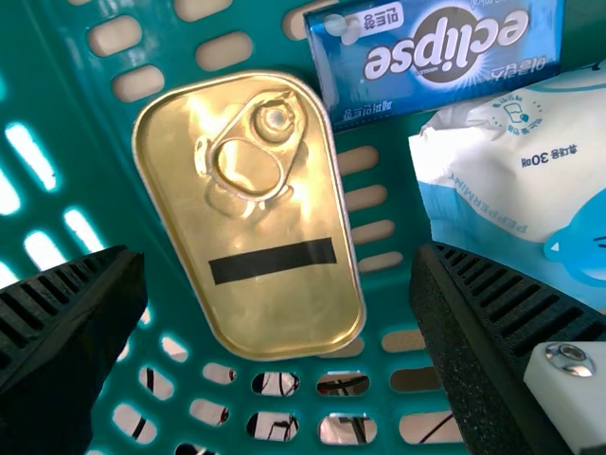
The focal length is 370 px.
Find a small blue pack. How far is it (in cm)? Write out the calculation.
Position in the image: (390, 57)
Edge pixels: (317, 71), (562, 17)
Apparent size = sqrt((562 - 317)^2 + (71 - 17)^2) = 251 px
True size ≈ 7.5 cm
Distance from the camera = focal length * true size / apparent size = 370 * 7.5 / 251 = 11.1 cm
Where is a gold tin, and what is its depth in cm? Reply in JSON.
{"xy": [234, 151], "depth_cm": 10.4}
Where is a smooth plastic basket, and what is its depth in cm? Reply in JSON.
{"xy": [70, 182], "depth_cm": 13.9}
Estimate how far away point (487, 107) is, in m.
0.113
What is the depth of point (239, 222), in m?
0.115
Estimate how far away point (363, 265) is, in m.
0.181
